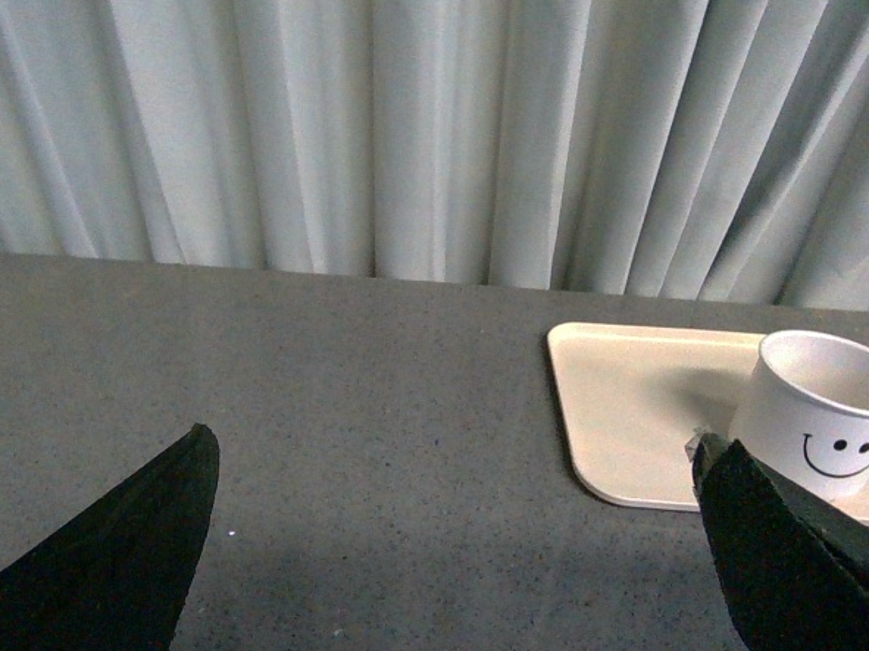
The mug at 802,418, relative to the gripper: left side or right side?
(a) left (b) right

b

After going 30 cm forward, am I still short of the mug at 802,418?
(a) Yes (b) No

b

